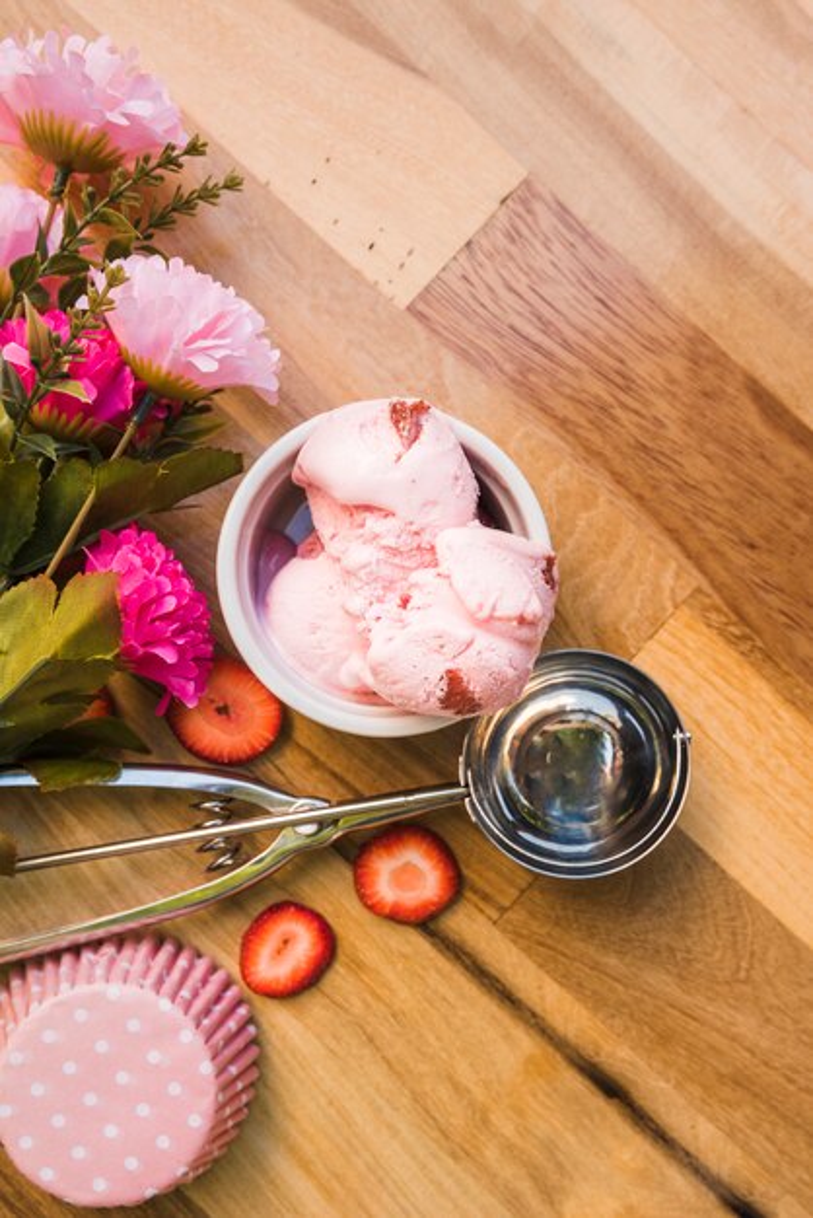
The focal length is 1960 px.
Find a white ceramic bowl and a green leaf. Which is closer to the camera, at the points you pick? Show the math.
White ceramic bowl: pixel (292, 516), depth ≈ 53.3 cm
Green leaf: pixel (119, 495), depth ≈ 48.2 cm
Comparison: 48.2 < 53.3
Answer: green leaf
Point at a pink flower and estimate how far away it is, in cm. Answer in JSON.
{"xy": [158, 613], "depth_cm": 48.6}
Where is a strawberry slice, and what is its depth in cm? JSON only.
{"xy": [228, 716], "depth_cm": 54.9}
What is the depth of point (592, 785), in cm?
55.2
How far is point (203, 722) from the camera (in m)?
0.550
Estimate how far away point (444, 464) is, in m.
0.491
